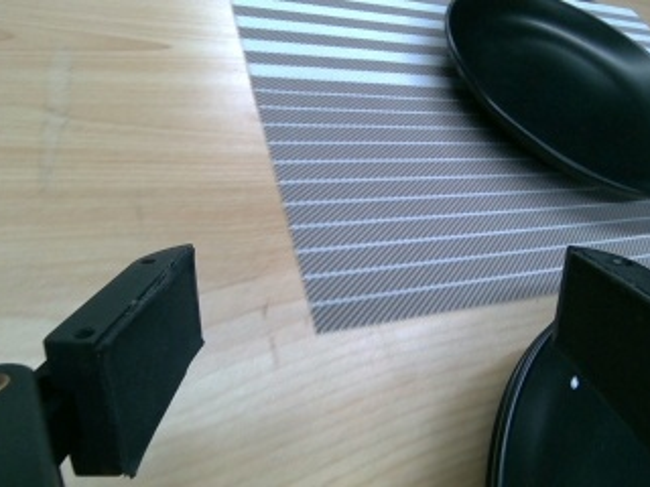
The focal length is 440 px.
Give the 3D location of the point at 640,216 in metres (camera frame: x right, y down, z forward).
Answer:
(0.205, -0.018, 0.277)

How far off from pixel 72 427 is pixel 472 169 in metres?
0.236

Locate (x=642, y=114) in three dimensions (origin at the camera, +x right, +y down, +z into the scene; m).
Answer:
(0.243, -0.098, 0.326)

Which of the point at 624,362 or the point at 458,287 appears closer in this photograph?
the point at 624,362

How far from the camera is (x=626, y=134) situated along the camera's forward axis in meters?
0.314

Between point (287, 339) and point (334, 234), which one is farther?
point (334, 234)

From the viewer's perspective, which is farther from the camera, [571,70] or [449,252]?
[571,70]

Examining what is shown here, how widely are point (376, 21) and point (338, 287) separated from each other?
0.218 metres

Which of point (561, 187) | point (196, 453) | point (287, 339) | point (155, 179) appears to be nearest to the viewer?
point (196, 453)

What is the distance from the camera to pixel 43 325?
153mm

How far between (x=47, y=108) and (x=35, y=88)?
14mm

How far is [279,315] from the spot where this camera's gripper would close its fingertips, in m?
0.074

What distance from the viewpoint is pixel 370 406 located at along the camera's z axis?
16.7cm

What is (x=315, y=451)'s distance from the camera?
6.05 inches

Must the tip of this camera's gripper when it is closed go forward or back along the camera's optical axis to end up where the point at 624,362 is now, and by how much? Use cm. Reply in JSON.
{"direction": "back", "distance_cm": 3.6}

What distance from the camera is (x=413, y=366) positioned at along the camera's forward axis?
0.180 m

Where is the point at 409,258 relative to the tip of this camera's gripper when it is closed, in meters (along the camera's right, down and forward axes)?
(0.027, 0.000, 0.095)

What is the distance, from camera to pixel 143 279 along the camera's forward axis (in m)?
0.082

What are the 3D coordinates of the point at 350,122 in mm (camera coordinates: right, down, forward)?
(14, -68, 248)

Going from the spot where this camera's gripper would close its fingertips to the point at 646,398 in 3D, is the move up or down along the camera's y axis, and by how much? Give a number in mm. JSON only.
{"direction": "down", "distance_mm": 19}

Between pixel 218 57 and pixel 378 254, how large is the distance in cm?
14.5

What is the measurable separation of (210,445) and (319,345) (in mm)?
53

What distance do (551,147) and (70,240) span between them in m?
0.275

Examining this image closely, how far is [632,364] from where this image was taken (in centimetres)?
7.5

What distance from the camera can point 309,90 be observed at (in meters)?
0.253

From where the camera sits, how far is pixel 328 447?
0.155m

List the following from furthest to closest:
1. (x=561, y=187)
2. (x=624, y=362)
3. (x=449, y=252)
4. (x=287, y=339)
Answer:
(x=561, y=187) → (x=449, y=252) → (x=287, y=339) → (x=624, y=362)
